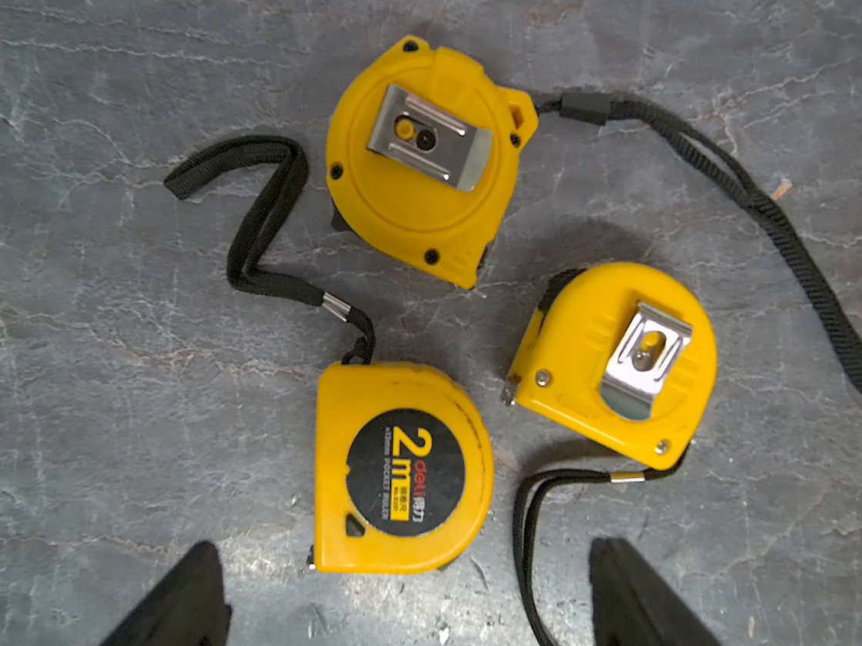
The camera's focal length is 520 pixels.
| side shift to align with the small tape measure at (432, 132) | Right 1 centimeter |
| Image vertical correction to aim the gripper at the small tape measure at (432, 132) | Up |
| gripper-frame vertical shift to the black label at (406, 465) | Down 3 centimeters |
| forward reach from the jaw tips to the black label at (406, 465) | 5 centimeters |
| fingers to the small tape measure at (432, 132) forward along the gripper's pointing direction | 9 centimeters |
